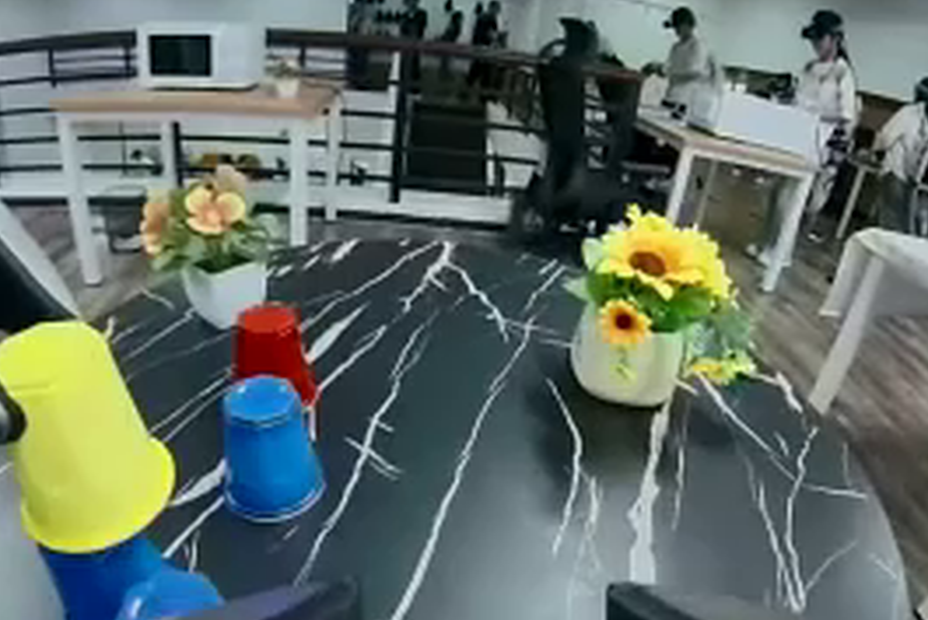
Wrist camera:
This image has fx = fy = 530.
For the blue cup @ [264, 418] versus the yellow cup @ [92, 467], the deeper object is the blue cup.
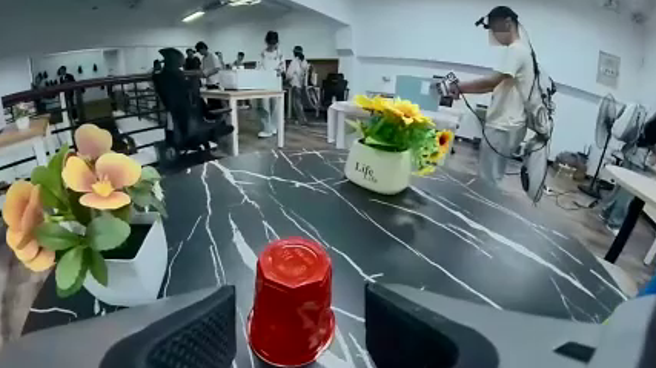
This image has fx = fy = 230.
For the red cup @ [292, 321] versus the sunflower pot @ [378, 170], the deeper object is the sunflower pot.
